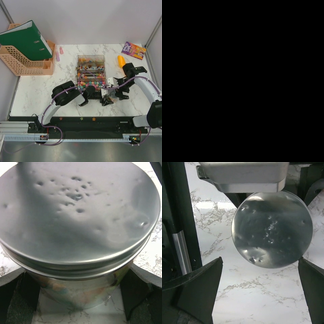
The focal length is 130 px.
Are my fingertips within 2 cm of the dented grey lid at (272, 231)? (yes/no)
No.

